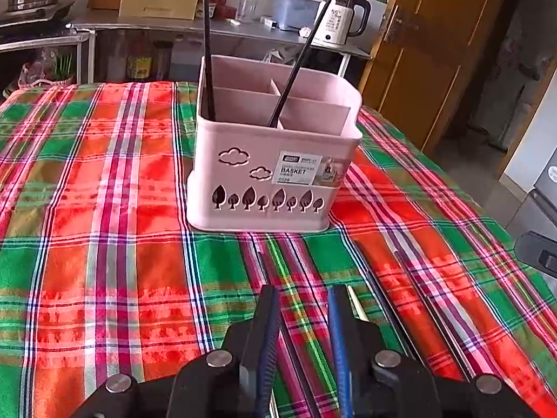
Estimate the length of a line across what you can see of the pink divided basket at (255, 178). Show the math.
True size ≈ 13.9 cm
Opposite edges: (195, 141), (352, 158)
Apparent size = √((352 − 195)² + (158 − 141)²) = 158 px
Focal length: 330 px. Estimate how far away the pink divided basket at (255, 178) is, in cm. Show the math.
Depth = focal length × true size / apparent size = 330 × 13.9 / 158 = 29.0 cm
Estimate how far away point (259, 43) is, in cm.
145.7
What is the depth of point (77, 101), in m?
0.423
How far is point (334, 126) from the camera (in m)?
0.324
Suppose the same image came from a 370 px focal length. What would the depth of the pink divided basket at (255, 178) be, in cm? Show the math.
Depth = focal length × true size / apparent size = 370 × 13.9 / 158 = 32.6 cm
